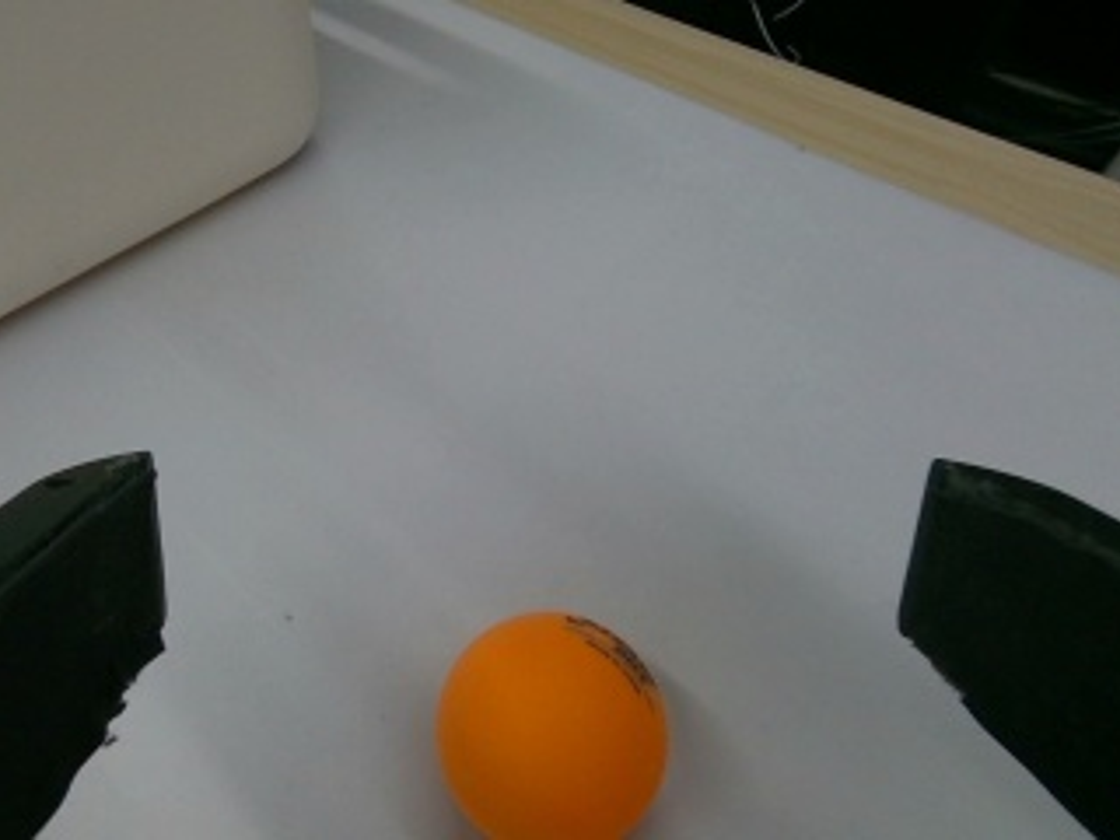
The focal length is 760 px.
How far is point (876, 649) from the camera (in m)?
0.16
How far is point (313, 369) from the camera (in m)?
0.21
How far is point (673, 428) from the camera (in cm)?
19.8
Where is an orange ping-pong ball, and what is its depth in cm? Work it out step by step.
Pixel: (554, 726)
Opposite edges: (435, 726), (666, 726)
Span in the image = 666 - 435 = 231 px
Physical span ≈ 3.9 cm
Depth = focal length · physical span / span in the image = 760 · 3.9 / 231 = 12.8 cm
